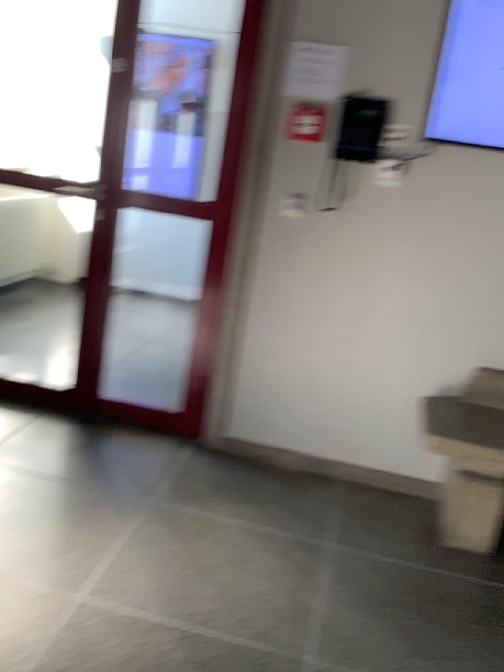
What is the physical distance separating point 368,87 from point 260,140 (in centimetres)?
49

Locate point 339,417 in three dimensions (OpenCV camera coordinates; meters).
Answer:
(0.39, 0.36, 3.43)

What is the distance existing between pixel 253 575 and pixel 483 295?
4.87 ft

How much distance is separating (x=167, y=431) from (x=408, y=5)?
6.95ft

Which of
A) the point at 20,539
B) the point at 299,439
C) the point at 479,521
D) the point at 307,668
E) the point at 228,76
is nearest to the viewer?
the point at 307,668

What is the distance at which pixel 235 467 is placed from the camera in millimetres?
3421

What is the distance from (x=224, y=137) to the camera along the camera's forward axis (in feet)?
10.8

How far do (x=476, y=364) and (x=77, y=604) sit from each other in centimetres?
188

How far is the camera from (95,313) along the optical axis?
3.59 metres

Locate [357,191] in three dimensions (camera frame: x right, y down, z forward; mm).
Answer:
(439, -602, 3211)

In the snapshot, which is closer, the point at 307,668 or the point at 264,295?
the point at 307,668

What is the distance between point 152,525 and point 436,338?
1.40 metres

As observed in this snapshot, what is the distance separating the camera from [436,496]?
10.8ft

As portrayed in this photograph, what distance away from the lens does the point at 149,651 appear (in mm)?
2130

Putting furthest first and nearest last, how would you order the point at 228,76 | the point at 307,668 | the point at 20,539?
the point at 228,76 > the point at 20,539 > the point at 307,668

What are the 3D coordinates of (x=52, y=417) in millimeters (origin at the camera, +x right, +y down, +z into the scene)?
(-940, 384, 3626)

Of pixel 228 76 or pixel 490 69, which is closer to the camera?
pixel 490 69

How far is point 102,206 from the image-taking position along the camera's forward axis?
3.44m

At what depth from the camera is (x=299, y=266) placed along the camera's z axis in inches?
131

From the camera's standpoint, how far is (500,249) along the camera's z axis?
3148 mm

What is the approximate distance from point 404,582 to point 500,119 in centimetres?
177

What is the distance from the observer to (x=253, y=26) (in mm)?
3159
